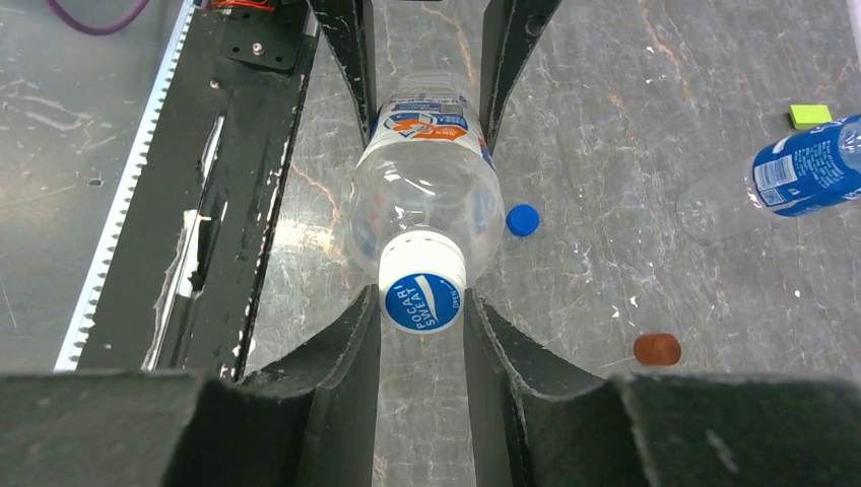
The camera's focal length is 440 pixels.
Operator: If a grayscale depth render shows close things white and distant things black, which would be blacker, the solid blue cap at (524, 218) or the white cap at (422, 268)?
Robot: the solid blue cap
Operator: Would it be correct to say the bottle at (425, 217) sits farther from the lens than the solid blue cap at (524, 218)?
Robot: no
